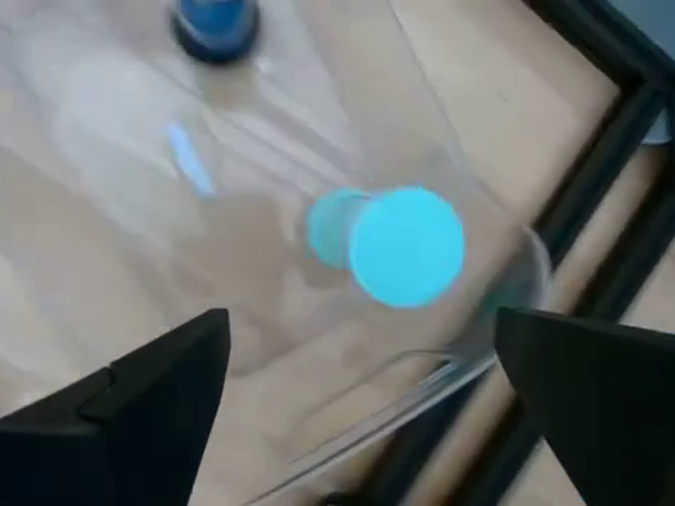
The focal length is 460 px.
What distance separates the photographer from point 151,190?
0.243 m

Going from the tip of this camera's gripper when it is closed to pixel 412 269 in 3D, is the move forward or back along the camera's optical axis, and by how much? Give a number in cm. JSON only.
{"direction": "forward", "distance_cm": 5.9}

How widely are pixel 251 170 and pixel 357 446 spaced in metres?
0.175

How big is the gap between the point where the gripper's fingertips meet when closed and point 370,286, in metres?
0.058

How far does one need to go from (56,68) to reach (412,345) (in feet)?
0.813

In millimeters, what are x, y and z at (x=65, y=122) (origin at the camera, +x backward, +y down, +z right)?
(-233, -68, -142)

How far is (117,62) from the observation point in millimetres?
236

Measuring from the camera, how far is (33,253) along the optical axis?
0.235 m

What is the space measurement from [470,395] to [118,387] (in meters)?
0.244

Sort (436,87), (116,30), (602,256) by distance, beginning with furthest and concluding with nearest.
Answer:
(602,256) > (436,87) > (116,30)

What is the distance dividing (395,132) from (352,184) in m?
0.040

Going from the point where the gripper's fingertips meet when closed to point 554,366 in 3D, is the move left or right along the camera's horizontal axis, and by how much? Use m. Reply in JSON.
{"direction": "right", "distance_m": 0.033}

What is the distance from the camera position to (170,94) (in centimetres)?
24.2

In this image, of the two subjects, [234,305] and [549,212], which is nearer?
[234,305]

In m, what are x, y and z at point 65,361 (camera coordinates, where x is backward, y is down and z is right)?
(-0.242, 0.059, -0.147)

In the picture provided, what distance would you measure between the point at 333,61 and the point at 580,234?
177 millimetres

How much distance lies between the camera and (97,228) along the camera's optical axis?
0.787ft

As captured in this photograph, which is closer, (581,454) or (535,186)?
(581,454)

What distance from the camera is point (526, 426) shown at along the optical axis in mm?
276

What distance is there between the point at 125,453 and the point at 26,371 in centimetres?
22.7

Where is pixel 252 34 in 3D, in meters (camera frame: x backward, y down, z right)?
(-0.239, -0.115, -0.045)

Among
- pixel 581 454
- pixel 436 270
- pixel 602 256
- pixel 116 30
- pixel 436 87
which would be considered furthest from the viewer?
pixel 602 256

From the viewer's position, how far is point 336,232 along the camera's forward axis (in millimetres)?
242

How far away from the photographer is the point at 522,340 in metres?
0.097

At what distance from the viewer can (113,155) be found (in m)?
0.239

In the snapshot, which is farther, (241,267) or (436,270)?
(241,267)

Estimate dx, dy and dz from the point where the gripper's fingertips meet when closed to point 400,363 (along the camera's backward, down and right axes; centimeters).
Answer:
(-16.7, 4.8, 3.0)
